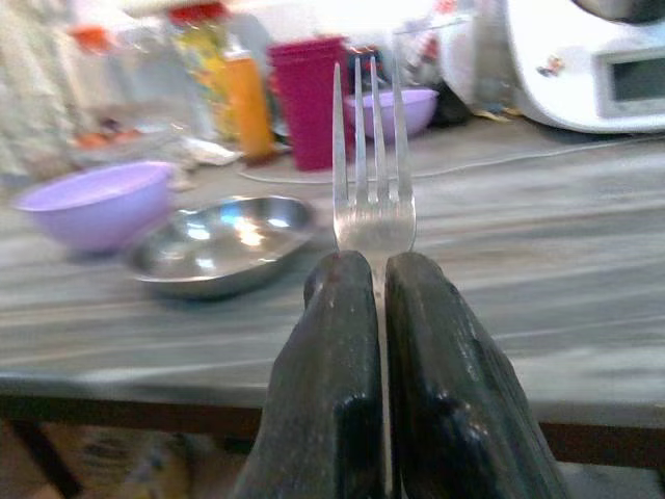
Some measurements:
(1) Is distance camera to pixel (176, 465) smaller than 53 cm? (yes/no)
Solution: no
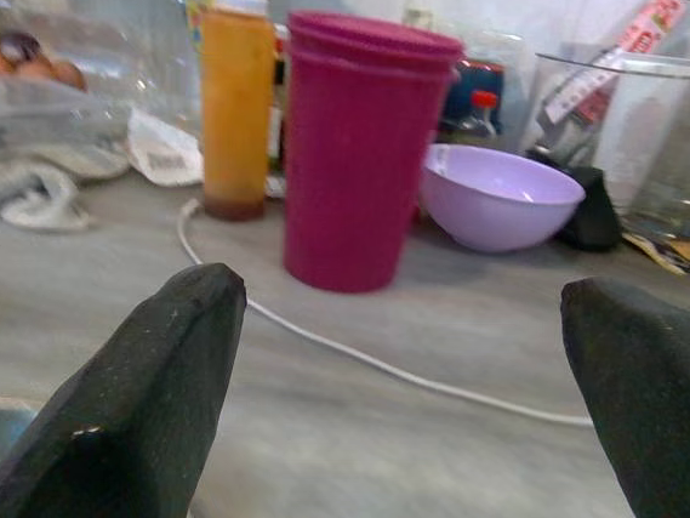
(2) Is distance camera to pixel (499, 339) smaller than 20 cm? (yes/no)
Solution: no
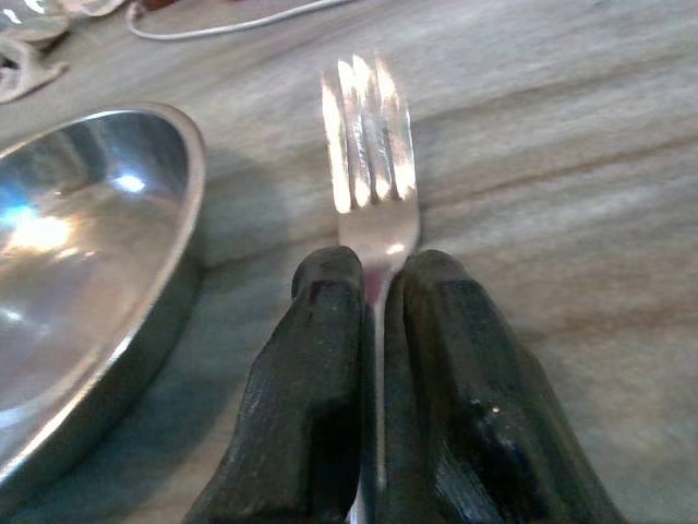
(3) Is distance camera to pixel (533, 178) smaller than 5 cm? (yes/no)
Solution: no
